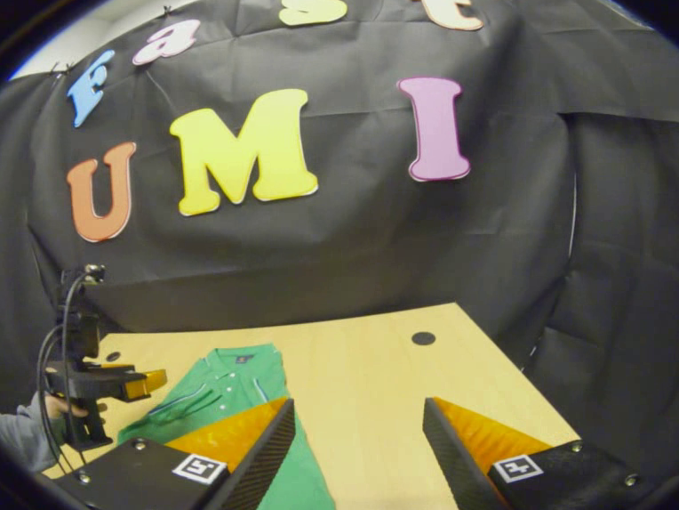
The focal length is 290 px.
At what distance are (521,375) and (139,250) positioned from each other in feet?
3.268

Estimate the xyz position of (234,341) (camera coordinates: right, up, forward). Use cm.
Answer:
(-28.1, -25.1, 68.3)

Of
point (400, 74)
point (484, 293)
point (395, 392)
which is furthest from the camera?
point (484, 293)

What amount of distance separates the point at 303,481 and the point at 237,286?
55.7 cm

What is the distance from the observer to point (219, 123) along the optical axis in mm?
623

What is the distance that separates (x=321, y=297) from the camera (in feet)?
2.439

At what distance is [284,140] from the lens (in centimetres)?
63.2

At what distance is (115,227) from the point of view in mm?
659

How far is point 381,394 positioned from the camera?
45.2 cm

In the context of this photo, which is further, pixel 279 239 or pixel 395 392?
pixel 279 239

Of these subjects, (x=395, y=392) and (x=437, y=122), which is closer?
(x=395, y=392)

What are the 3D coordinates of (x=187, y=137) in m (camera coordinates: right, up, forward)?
(-0.409, 0.363, 0.625)

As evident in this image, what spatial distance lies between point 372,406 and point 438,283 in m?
0.440

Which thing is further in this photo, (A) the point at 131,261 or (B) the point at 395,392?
(A) the point at 131,261

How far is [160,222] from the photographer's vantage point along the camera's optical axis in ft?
2.175

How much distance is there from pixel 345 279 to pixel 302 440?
461 mm

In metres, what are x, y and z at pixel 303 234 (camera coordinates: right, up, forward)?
(-0.087, 0.057, 0.688)

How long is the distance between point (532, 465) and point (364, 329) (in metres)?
0.648

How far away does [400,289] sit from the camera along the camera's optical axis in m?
0.749

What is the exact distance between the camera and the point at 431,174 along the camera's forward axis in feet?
2.151

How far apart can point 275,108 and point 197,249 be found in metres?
0.450

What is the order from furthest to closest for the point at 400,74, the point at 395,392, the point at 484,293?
the point at 484,293
the point at 400,74
the point at 395,392

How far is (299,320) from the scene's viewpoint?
0.764 meters
